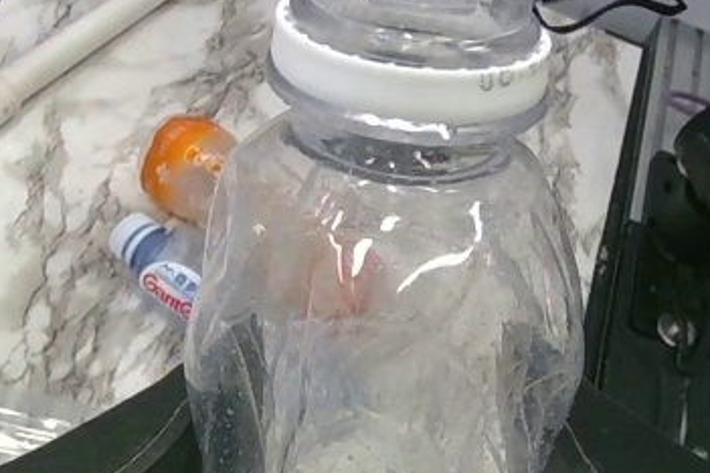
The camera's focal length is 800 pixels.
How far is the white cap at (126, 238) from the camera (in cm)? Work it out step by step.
Physical span ≈ 3.1 cm
Edges: (113, 253), (148, 216)
Apparent span = √((148 - 113)² + (253 - 216)²) = 51 px
Depth = focal length × physical span / apparent span = 800 × 3.1 / 51 = 48.6 cm
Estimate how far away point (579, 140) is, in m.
0.71
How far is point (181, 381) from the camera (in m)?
0.11
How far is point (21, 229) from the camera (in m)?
0.52
